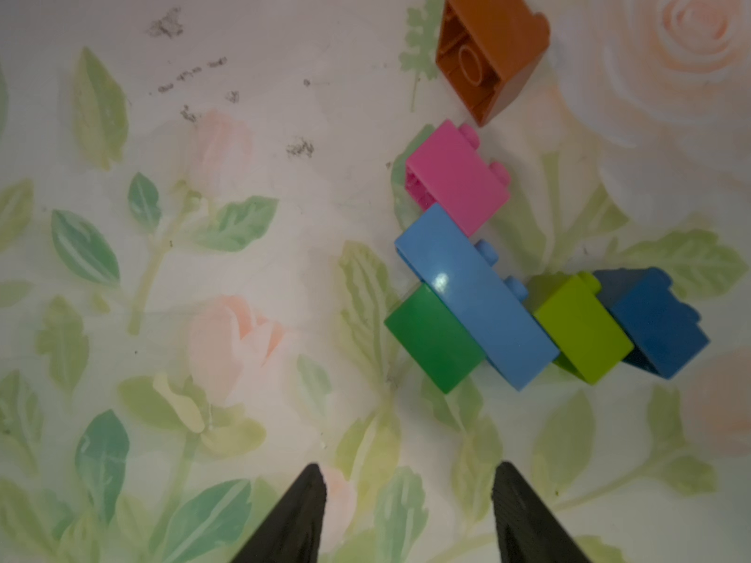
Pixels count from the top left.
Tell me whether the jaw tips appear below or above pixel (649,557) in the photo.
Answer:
In the photo, the jaw tips are above pixel (649,557).
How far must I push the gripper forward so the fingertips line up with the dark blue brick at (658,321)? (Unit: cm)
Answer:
3.5 cm in the pointing direction.
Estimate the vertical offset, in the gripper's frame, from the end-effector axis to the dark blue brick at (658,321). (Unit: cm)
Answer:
Go 2.9 cm up.
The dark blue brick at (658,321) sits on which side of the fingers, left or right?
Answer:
The answer is right.
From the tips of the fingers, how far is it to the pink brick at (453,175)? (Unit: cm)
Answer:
Estimated at 9.1 cm.
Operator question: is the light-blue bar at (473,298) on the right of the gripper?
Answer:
Yep.
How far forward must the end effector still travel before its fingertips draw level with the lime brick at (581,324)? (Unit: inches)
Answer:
It's 1.4 in.
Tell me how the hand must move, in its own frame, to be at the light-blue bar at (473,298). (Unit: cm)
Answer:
Move the gripper 2.2 cm right, 3.6 cm up and 3.8 cm forward.
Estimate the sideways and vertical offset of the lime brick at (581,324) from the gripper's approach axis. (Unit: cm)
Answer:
To line the gripper up with the lime brick at (581,324) in its own frame, it should move 6.1 cm right and 2.8 cm up.
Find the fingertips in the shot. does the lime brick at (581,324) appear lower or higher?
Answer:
The lime brick at (581,324) is higher in the shot.
